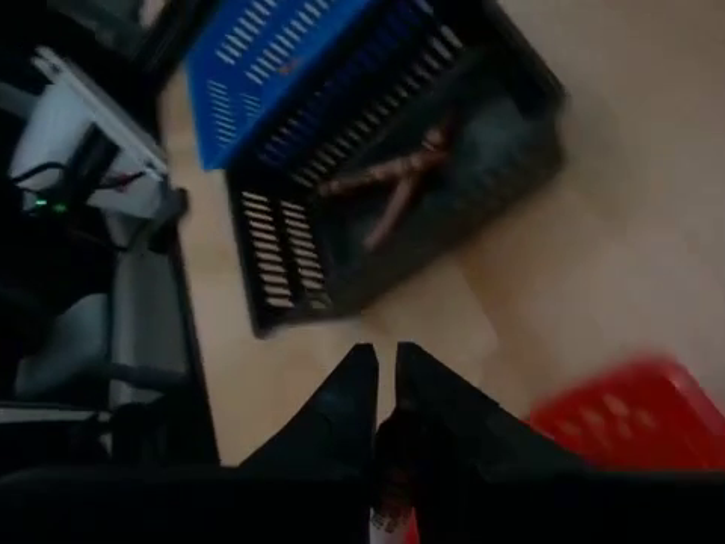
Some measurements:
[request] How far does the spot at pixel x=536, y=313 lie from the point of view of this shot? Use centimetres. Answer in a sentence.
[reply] Seen from the camera, the spot at pixel x=536, y=313 lies at a depth of 19.3 centimetres.
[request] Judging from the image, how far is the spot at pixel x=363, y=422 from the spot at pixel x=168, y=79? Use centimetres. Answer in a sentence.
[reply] Taking depth into account, the spot at pixel x=363, y=422 and the spot at pixel x=168, y=79 are 50.6 centimetres apart.
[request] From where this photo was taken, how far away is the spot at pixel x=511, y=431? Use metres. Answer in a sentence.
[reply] From the viewpoint of this photo, the spot at pixel x=511, y=431 is 0.066 metres away.
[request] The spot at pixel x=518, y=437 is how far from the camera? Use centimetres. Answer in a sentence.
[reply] The distance between the lens and the spot at pixel x=518, y=437 is 6.4 centimetres.
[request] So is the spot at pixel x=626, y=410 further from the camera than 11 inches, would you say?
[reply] No
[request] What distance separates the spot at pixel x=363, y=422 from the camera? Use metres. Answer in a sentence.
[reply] Seen from the camera, the spot at pixel x=363, y=422 lies at a depth of 0.068 metres.
